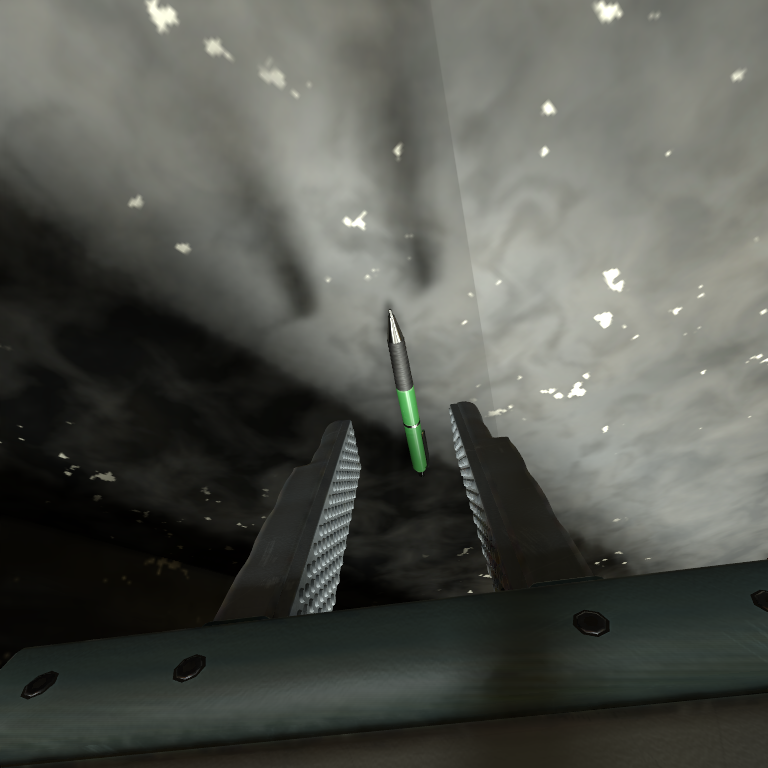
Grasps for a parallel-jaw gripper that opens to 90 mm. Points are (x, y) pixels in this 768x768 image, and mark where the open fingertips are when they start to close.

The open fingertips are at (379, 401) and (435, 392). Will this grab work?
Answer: Yes

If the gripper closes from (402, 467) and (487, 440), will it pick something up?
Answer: No

